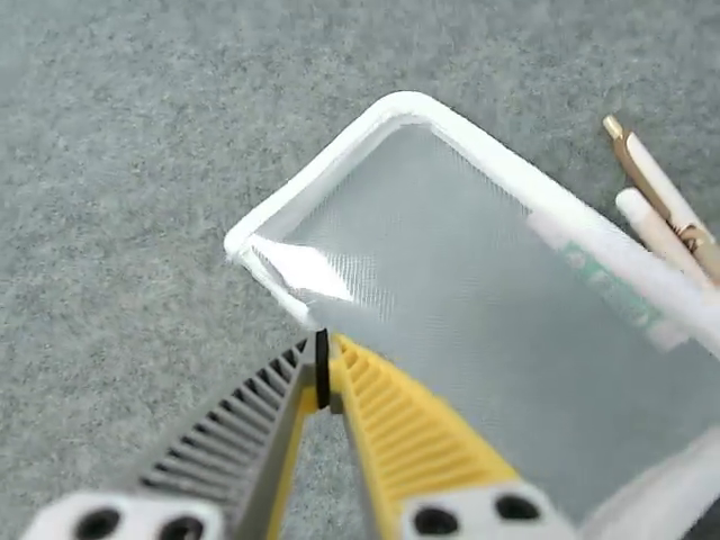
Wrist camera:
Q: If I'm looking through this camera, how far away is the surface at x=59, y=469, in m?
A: 0.245 meters.
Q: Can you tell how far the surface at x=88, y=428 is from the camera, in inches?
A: 9.9 inches.
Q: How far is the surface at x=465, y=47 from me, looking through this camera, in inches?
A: 11.4 inches.
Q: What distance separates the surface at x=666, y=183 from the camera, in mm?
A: 238 millimeters.
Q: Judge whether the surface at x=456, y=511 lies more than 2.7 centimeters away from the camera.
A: Yep.
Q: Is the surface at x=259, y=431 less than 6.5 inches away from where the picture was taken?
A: Yep.
